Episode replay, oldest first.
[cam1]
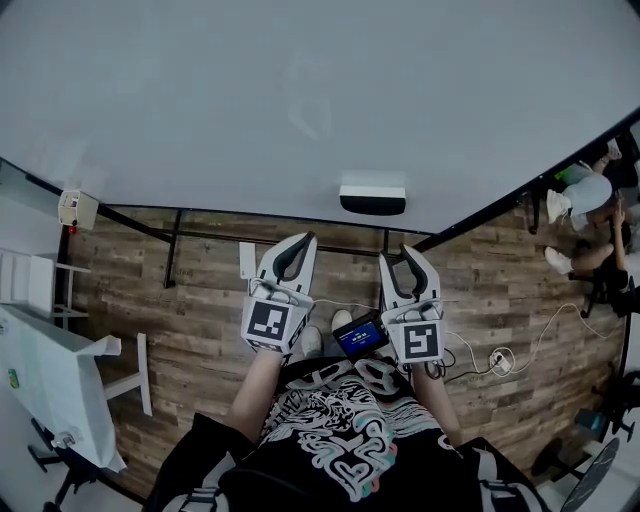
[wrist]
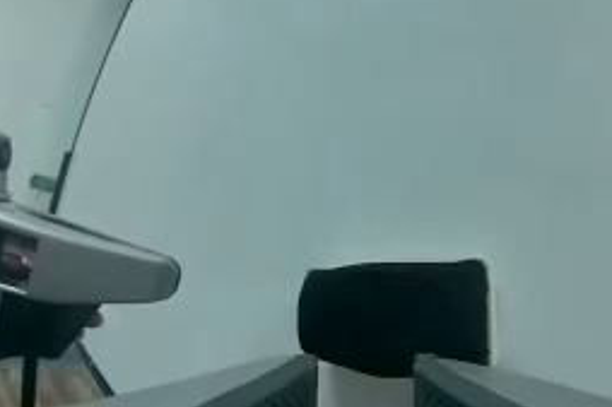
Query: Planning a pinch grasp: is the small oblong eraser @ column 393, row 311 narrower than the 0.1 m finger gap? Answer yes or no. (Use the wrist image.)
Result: yes
